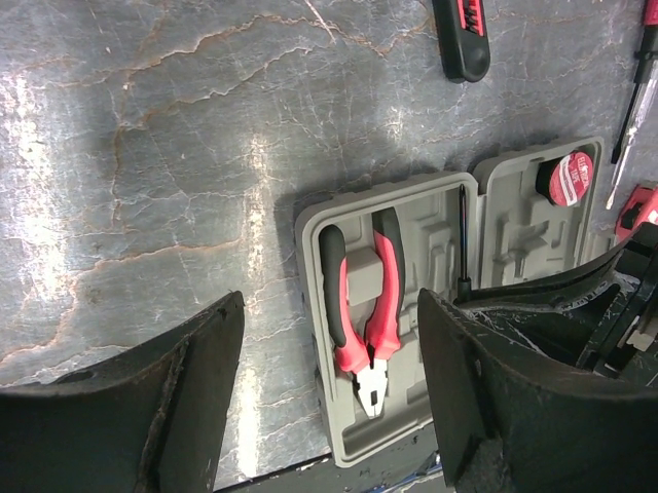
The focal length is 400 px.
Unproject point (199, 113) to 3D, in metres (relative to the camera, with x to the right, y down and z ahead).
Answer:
(-0.064, -0.063, 0.188)

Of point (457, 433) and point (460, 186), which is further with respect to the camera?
point (460, 186)

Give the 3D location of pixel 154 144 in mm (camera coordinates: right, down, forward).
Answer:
(-83, -48, 184)

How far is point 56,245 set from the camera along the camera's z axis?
0.180m

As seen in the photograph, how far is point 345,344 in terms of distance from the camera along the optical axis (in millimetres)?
252

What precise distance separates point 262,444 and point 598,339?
220mm

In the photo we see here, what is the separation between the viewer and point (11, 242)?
17.2 centimetres

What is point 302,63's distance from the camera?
20.2 centimetres

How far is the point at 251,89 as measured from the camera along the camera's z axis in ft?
0.640

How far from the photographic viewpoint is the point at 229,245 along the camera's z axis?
0.716 ft

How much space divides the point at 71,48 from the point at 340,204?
0.442 feet

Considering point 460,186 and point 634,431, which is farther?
point 460,186

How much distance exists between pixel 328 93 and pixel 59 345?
186 mm

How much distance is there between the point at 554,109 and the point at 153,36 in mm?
274

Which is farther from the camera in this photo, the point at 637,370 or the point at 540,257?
the point at 540,257

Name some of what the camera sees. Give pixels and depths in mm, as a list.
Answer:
- pliers [384, 327]: 262 mm

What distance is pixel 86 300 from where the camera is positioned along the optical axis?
0.194 metres

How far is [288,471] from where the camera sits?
0.302 metres
